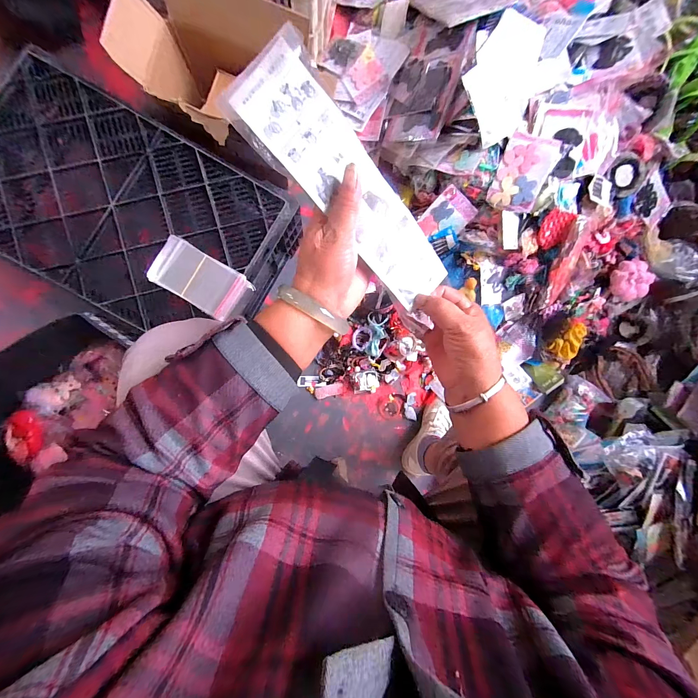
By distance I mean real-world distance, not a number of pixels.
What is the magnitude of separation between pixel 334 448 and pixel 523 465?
1.899 feet

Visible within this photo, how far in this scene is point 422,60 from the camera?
0.692 meters

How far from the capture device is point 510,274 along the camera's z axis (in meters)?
0.750

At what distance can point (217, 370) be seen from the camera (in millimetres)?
244

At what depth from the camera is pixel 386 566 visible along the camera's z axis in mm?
218

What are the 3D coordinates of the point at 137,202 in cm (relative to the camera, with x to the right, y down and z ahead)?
(-40.6, -28.1, 58.1)

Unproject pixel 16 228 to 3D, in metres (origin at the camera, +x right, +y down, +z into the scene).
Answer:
(-0.623, -0.226, 0.566)

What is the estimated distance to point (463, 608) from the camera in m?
0.205

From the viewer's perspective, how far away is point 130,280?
58.0cm

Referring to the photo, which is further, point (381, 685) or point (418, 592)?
point (418, 592)

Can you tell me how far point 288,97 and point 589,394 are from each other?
0.914 m

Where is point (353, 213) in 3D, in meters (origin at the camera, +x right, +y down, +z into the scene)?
(0.003, -0.112, 0.251)

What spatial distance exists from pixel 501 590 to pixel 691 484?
2.451ft

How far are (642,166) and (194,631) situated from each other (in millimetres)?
1100

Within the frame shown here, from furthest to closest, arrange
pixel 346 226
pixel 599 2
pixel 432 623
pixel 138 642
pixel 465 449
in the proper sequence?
pixel 599 2 → pixel 465 449 → pixel 346 226 → pixel 432 623 → pixel 138 642

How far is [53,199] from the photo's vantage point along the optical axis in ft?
1.904

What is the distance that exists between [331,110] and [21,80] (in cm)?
74.0

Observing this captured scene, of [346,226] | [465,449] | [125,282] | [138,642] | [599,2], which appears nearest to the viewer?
[138,642]

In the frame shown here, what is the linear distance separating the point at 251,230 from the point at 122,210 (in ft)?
0.787

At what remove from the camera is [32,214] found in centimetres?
57.8

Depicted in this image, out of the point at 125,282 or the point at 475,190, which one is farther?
the point at 475,190

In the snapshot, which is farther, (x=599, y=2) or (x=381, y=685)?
(x=599, y=2)

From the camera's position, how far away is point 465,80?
1.902 ft
